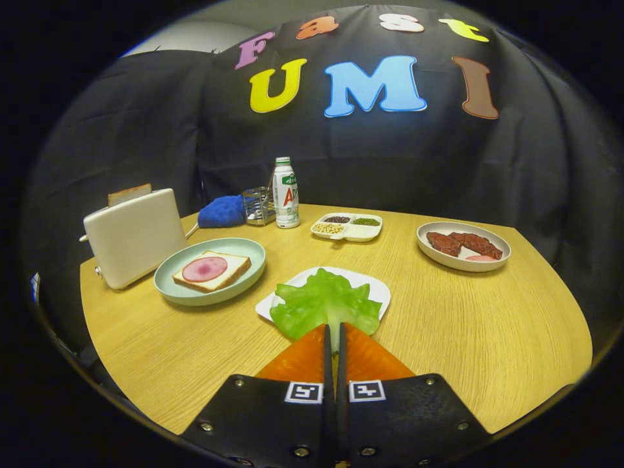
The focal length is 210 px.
Query: How much is the distance from the surface at x=337, y=178 to the surface at x=437, y=176?
Result: 355 mm
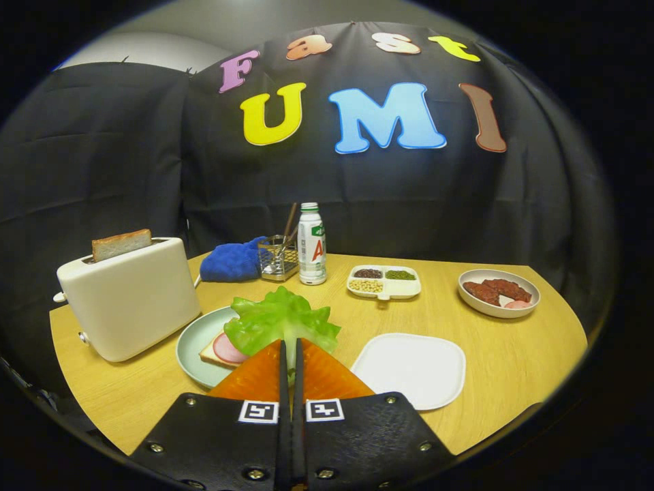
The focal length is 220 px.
Query: How much is the distance from the surface at x=413, y=391 to the surface at x=180, y=376?
Result: 296 mm
